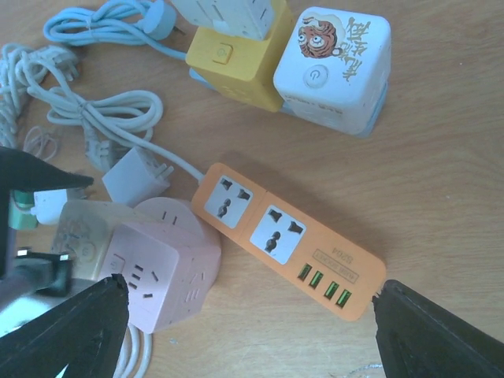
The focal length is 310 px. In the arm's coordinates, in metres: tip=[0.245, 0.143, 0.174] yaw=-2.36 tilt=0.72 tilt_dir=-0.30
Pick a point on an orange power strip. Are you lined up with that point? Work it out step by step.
Orange power strip: at (339, 273)
Spot straight below the gripper: (326, 264)
Offset right in the picture: about 0.009 m
Offset up in the picture: about -0.006 m
Picture right, in the arm's axes = (cos(yaw), sin(yaw)) = (cos(-2.36), sin(-2.36)) = (-0.710, -0.704)
Picture up, in the arm's axes = (-sin(yaw), cos(yaw)) = (0.704, -0.710)
Move = offset right * picture right + offset up * picture up = 0.009 * (-0.710, -0.704) + (-0.006) * (0.704, -0.710) = (-0.011, -0.002) m
Goal = tip + move = (0.245, 0.143) + (-0.011, -0.002) = (0.234, 0.141) m
Distance to move = sqrt((-0.011)^2 + (-0.002)^2) = 0.011 m
Lined up (within 0.02 m)? 0.011 < 0.02, so yes
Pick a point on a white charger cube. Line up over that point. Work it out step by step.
White charger cube: at (333, 71)
Spot straight below the gripper: (326, 264)
Offset right in the picture: about 0.019 m
Offset up in the picture: about 0.113 m
Picture right, in the arm's axes = (cos(yaw), sin(yaw)) = (cos(-2.36), sin(-2.36)) = (-0.710, -0.704)
Picture up, in the arm's axes = (-sin(yaw), cos(yaw)) = (0.704, -0.710)
Move = offset right * picture right + offset up * picture up = 0.019 * (-0.710, -0.704) + 0.113 * (0.704, -0.710) = (0.066, -0.094) m
Goal = tip + move = (0.245, 0.143) + (0.066, -0.094) = (0.311, 0.049) m
Distance to move = sqrt(0.066^2 + (-0.094)^2) = 0.115 m
Lined up to begin with (within 0.02 m)? 0.115 >= 0.02, so no
